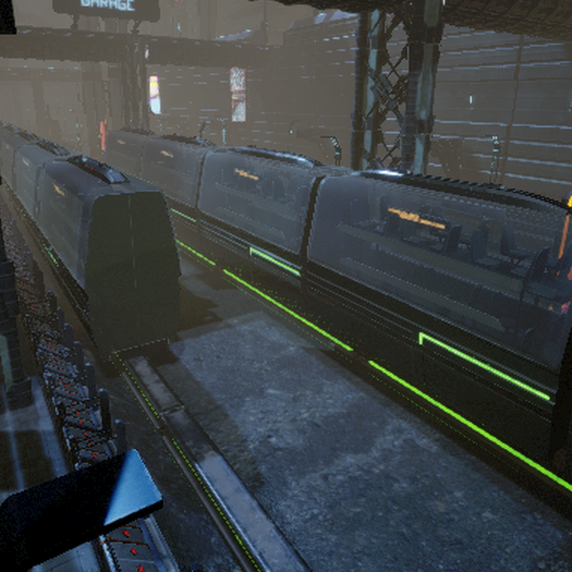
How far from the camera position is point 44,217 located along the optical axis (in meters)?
18.9

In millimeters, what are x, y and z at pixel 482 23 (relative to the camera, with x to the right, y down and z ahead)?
(7588, -10205, 17861)

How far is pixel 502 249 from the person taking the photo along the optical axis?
11898mm

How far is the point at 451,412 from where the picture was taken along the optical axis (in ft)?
44.4

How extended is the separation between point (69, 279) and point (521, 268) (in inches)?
505

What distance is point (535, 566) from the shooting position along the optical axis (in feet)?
31.9

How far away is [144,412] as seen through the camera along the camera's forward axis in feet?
43.7

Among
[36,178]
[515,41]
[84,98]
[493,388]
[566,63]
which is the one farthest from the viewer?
[84,98]

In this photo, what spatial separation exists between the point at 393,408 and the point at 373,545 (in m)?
4.56

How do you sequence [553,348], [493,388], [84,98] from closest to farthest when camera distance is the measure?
[493,388]
[553,348]
[84,98]

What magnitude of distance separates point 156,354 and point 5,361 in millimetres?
5720

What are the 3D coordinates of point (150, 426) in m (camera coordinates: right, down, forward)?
(-3.58, 3.59, 12.87)

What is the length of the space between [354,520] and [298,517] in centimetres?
113

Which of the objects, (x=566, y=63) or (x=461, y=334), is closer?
(x=461, y=334)

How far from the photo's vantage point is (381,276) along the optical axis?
43.9ft

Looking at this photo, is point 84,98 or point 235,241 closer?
point 235,241

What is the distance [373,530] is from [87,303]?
29.8 feet

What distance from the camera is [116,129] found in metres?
47.3

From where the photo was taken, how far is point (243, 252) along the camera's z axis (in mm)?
19257

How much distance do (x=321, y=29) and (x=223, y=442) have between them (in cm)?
3625

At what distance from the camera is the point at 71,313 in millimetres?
18564

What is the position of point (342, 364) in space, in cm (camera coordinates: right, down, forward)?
(179, 246, 1608)

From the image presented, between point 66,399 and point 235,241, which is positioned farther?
point 235,241
